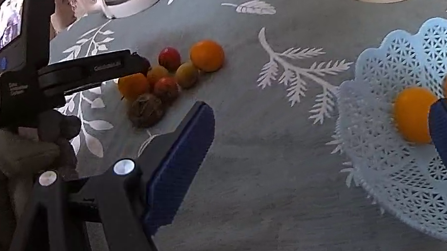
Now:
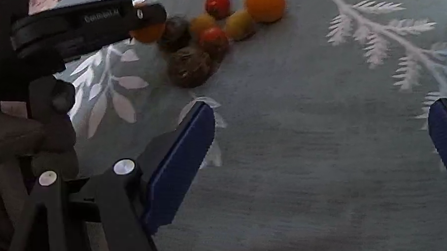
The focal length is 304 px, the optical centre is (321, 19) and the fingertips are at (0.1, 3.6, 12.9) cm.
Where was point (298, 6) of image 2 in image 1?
[235, 56]
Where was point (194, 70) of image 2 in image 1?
[149, 113]
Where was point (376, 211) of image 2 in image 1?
[290, 220]
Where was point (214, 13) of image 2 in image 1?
[166, 65]
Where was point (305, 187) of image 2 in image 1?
[232, 202]
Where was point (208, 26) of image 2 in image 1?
[161, 76]
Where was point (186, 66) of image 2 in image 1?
[142, 110]
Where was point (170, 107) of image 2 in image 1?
[130, 143]
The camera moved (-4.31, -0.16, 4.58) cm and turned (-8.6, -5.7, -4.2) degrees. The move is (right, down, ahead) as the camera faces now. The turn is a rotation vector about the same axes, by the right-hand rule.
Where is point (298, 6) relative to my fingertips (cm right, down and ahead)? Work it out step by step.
Match in image 1: (235, 56)
Lens distortion: too large to triangulate
Estimated depth ≈ 31.0 cm
Right of the camera = (x − centre x) × depth ÷ focal length = (298 − 321) × 31.0 ÷ 304 = -2.3 cm
Down from the camera = (y − centre y) × depth ÷ focal length = (6 − 19) × 31.0 ÷ 304 = -1.3 cm
Offset = (right, down, depth) − fingertips = (-2.3, -1.3, 31.0) − (0.1, 3.6, 12.9) = (-2.4, -4.9, 18.1) cm
Is that point where the fingertips would close? no
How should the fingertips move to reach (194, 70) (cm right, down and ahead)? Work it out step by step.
Match in image 1: (149, 113)
Lens distortion: too large to triangulate
Estimated depth ≈ 23.1 cm
Right of the camera ≈ -10.4 cm
Down from the camera ≈ 4.1 cm
Offset = (right, down, depth) − fingertips = (-10.4, 4.1, 23.1) − (0.1, 3.6, 12.9) = (-10.5, 0.5, 10.2) cm
Is that point where the fingertips would close? no
